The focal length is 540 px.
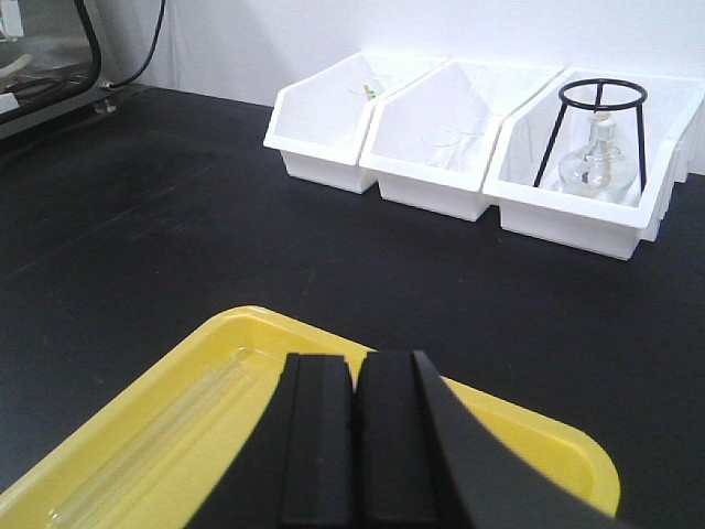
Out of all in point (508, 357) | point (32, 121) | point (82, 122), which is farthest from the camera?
point (82, 122)

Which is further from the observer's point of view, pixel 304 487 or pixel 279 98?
pixel 279 98

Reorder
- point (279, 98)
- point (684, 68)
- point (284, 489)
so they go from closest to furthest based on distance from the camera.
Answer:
point (284, 489) → point (684, 68) → point (279, 98)

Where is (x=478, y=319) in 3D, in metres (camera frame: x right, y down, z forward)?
(0.114, 0.063, 0.488)

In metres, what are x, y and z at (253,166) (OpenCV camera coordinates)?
(-0.146, -0.122, 0.815)

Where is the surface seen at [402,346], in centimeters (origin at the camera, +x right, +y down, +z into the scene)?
(4.4, 8.5, 47.0)

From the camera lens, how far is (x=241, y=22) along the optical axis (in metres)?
0.97

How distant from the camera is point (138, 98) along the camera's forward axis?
1.17 metres

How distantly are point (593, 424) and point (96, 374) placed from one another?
0.41m

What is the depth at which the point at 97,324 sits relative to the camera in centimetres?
54.7

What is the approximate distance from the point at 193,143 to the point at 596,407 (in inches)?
29.23

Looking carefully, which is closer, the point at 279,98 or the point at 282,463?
the point at 282,463

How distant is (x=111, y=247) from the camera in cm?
66.7

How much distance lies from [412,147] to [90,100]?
717mm

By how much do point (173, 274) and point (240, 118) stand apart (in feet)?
1.56

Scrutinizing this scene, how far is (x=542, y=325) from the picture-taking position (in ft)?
1.55

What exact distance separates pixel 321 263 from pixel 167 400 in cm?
21.7

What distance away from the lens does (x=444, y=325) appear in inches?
19.10

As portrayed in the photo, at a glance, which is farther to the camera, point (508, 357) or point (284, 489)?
point (508, 357)

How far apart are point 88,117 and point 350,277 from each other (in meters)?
0.79

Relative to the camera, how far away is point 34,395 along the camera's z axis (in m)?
0.47

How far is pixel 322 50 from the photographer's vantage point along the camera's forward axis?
893 millimetres

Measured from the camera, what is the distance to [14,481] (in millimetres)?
403
